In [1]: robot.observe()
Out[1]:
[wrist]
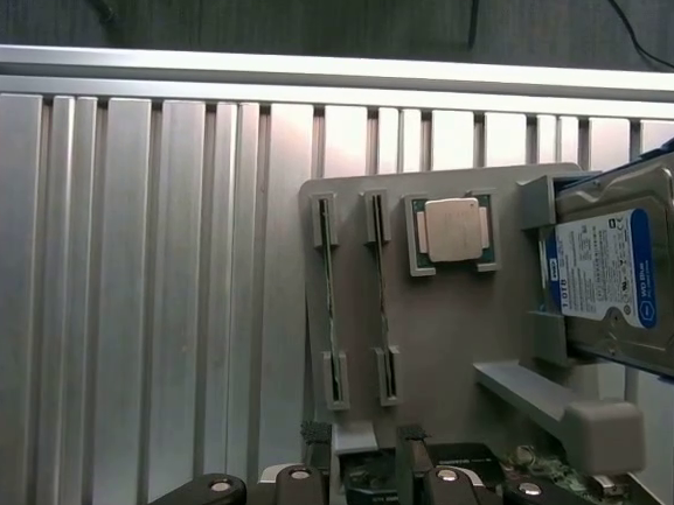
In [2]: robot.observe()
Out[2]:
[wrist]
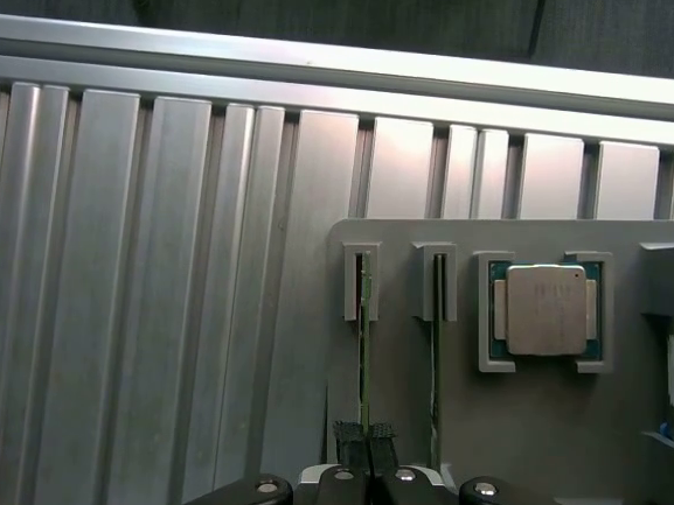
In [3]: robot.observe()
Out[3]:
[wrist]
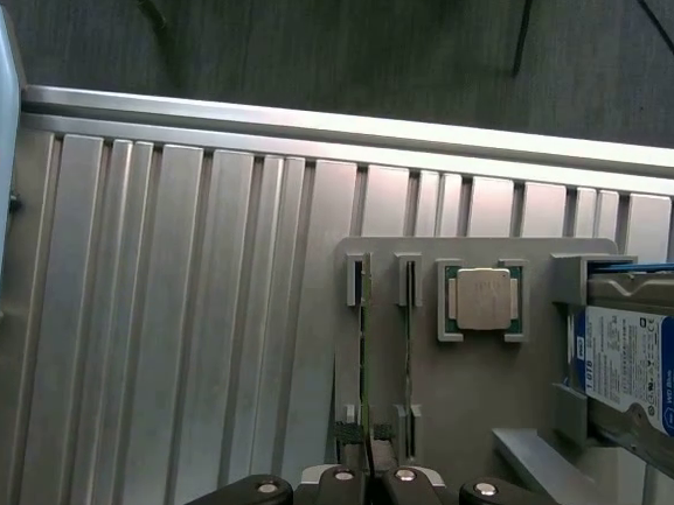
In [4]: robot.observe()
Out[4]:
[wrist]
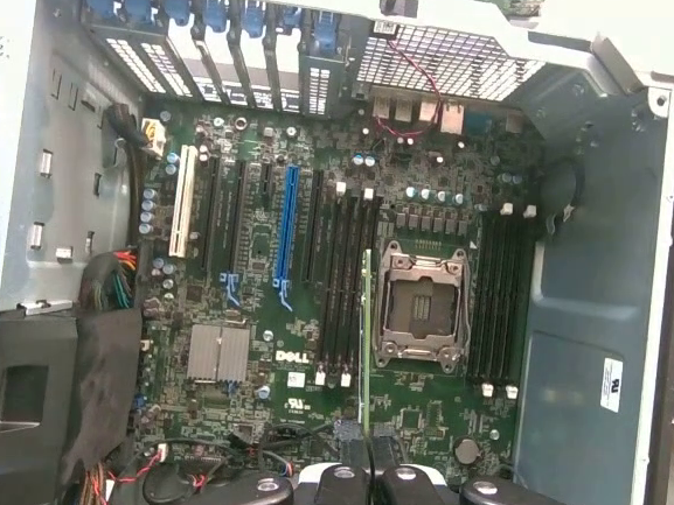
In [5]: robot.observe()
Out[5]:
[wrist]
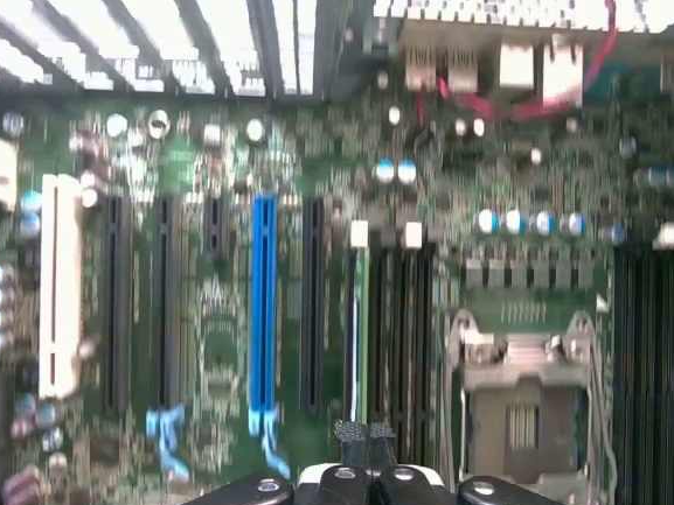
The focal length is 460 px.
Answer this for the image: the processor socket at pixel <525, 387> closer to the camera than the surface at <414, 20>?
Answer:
no
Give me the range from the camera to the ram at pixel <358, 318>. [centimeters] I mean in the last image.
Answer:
19.4
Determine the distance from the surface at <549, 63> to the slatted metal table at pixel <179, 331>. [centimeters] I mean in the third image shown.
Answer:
125.3
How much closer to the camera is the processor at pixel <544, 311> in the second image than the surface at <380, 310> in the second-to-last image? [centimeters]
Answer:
15.4
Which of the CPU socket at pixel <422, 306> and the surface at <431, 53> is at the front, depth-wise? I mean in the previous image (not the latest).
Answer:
surface at <431, 53>
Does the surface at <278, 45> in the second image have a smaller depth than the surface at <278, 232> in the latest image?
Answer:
no
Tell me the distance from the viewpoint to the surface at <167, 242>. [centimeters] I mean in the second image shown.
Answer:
24.6
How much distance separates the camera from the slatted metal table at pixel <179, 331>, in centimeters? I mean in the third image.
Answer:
34.9
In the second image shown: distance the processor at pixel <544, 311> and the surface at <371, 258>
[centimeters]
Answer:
8.6
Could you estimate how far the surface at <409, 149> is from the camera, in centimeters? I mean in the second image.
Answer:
24.5
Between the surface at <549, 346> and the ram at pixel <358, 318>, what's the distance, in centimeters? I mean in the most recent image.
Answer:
8.8
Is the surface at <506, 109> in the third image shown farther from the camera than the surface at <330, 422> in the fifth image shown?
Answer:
yes
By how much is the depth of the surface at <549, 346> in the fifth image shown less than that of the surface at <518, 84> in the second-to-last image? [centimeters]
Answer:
11.4
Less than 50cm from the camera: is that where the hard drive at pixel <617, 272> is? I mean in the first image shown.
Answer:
yes
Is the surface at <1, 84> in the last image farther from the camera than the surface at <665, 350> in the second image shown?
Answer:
no
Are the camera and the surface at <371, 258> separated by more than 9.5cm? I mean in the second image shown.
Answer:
yes
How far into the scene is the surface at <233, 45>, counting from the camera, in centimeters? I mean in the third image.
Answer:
123.9
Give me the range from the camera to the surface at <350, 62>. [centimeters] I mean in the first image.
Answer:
34.5
